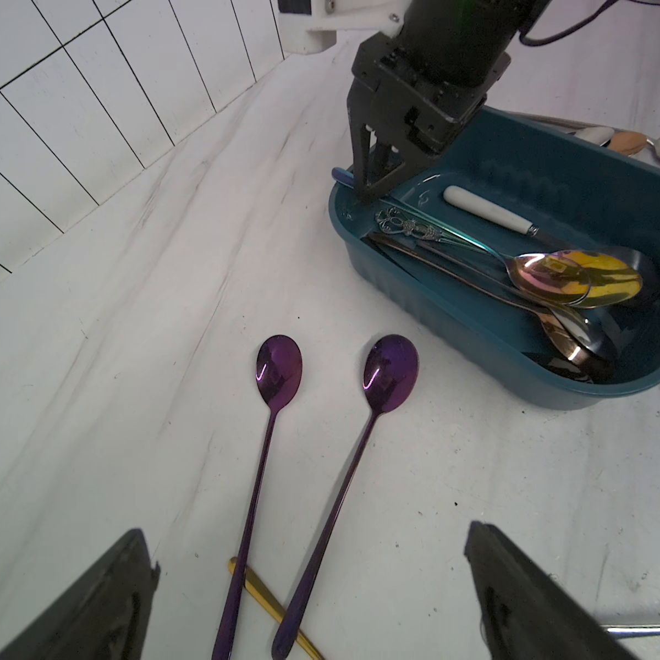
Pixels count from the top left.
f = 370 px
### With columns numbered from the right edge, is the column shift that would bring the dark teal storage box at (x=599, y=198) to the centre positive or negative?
positive

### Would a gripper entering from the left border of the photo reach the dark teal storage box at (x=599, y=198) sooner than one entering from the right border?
no

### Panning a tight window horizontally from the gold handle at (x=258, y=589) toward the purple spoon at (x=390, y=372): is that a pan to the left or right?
right

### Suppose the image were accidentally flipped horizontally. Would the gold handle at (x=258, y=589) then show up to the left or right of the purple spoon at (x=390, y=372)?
right

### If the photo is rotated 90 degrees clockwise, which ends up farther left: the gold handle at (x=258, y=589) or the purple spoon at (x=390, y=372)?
the gold handle

